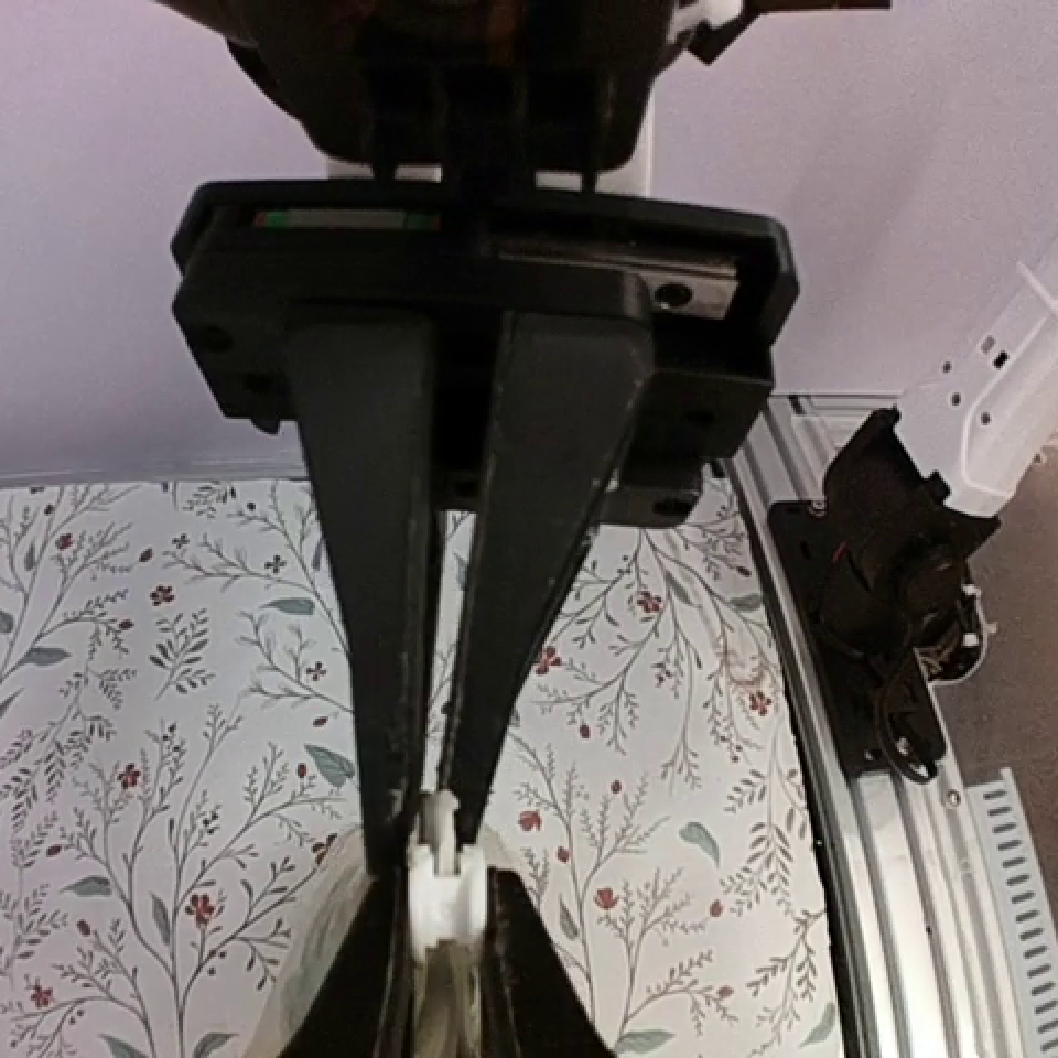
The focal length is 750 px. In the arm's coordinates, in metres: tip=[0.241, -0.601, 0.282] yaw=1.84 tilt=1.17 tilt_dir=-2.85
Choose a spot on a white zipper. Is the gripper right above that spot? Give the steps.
White zipper: pixel (439, 865)
Where the gripper would land: (447, 899)
Offset right in the image ≈ 0.000 m
Offset up in the image ≈ 0.002 m
Image right, in the arm's axes = (cos(yaw), sin(yaw)) = (cos(1.84), sin(1.84)) = (-0.266, 0.964)
Image up, in the arm's axes = (-sin(yaw), cos(yaw)) = (-0.964, -0.266)
Move = offset right × image right + offset up × image up = 0.000 × (-0.266, 0.964) + 0.002 × (-0.964, -0.266) = (-0.002, -0.001) m
New position = tip + move = (0.241, -0.601) + (-0.002, -0.001) = (0.239, -0.602) m
Distance to move = √((-0.002)² + (-0.001)²) = 0.002 m
Lined up (within 0.02 m)? 0.002 < 0.02, so yes
